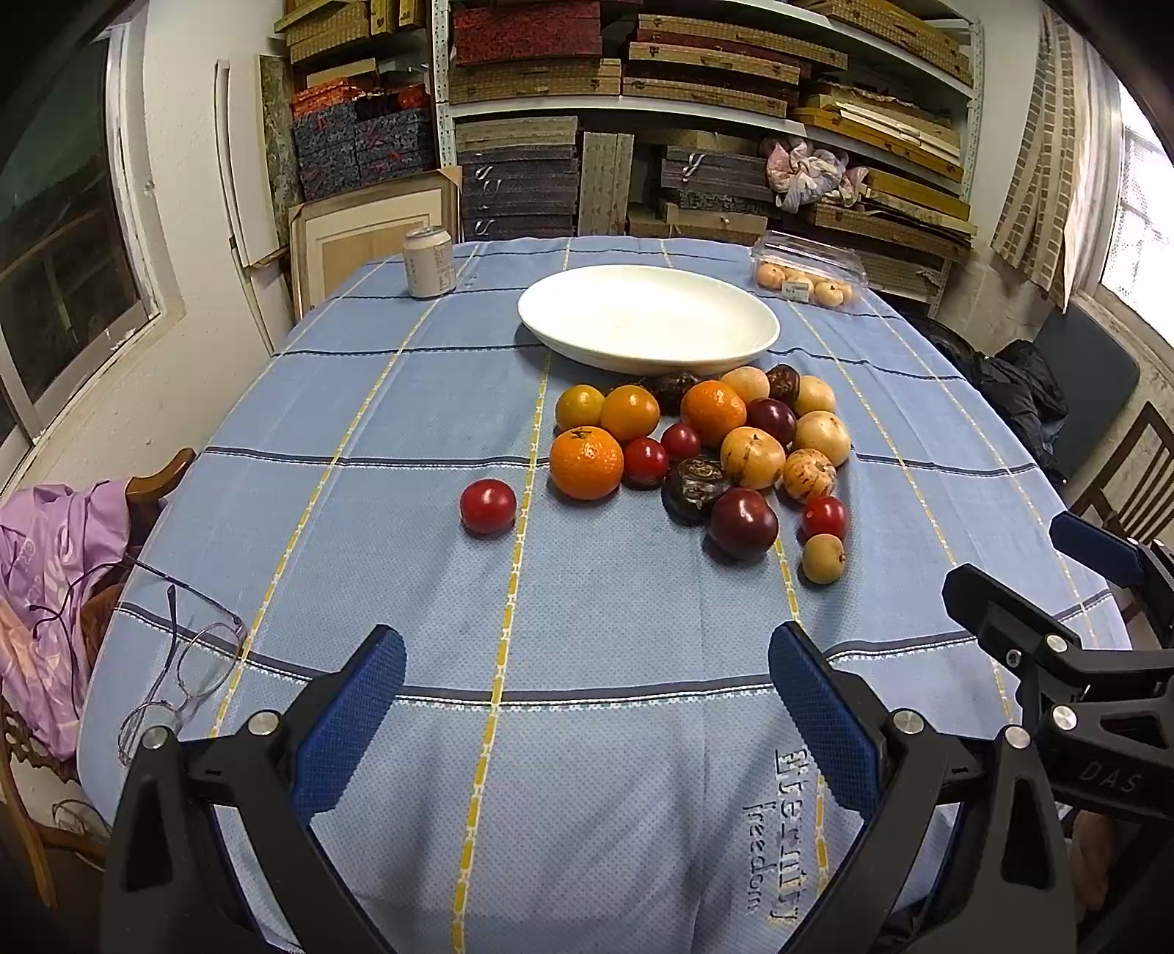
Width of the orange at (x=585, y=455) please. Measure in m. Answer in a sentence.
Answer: A grasp on the orange at (x=585, y=455) requires a jaw opening of about 0.044 m.
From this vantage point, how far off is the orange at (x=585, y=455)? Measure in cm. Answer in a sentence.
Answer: From where the picture was taken, the orange at (x=585, y=455) is about 26.6 cm away.
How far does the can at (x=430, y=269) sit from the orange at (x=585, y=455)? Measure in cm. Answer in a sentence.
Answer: distance from the orange at (x=585, y=455) to the can at (x=430, y=269) is roughly 40.1 cm
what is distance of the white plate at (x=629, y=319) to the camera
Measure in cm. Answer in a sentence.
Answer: The white plate at (x=629, y=319) appears at a camera distance of 45.3 cm.
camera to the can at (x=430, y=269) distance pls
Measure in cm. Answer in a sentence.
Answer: The can at (x=430, y=269) appears at a camera distance of 49.2 cm.
